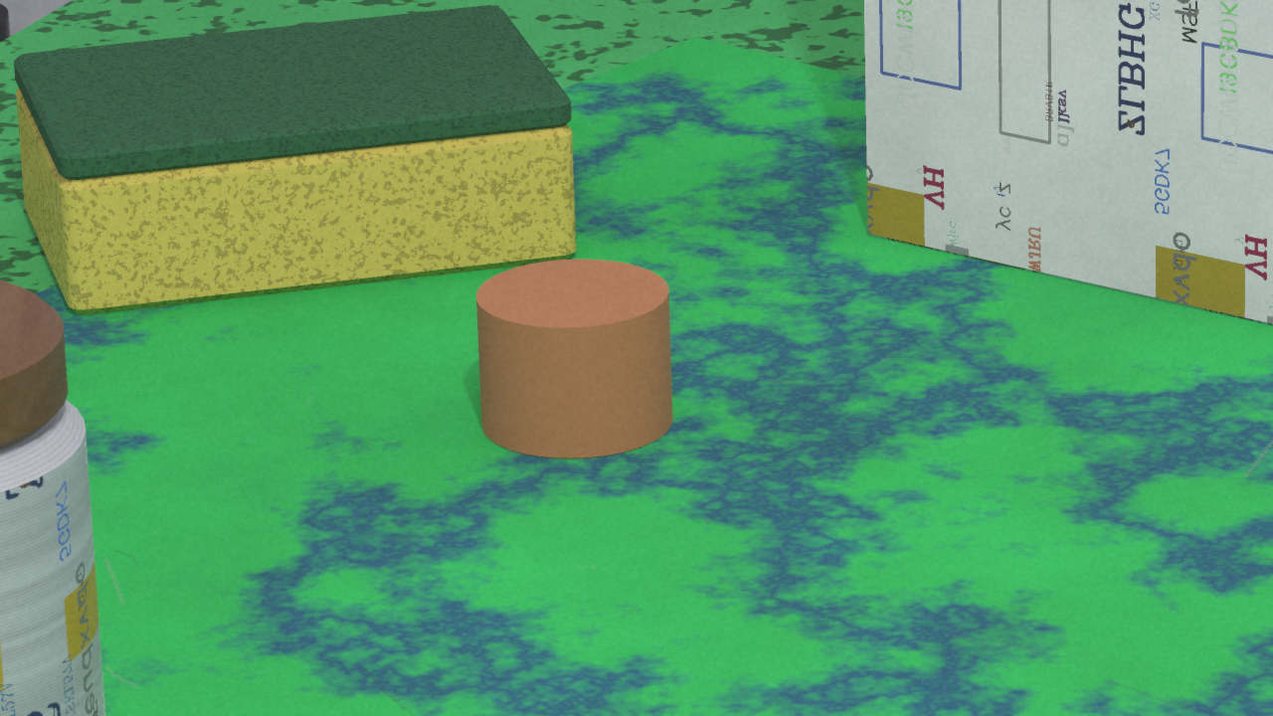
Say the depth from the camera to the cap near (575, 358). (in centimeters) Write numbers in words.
One hundred twelve centimetres.
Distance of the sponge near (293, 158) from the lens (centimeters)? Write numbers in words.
One hundred twenty-one centimetres.
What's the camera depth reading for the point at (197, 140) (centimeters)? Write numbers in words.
One hundred twenty centimetres.
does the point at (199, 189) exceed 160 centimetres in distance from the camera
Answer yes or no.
No.
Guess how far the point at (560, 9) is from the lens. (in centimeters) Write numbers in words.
One hundred forty centimetres.
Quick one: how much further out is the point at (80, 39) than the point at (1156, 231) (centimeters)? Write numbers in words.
Nineteen centimetres.
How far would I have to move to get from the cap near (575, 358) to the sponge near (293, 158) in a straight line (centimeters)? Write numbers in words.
Twelve centimetres.
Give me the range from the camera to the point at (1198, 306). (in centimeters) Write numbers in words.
One hundred nineteen centimetres.
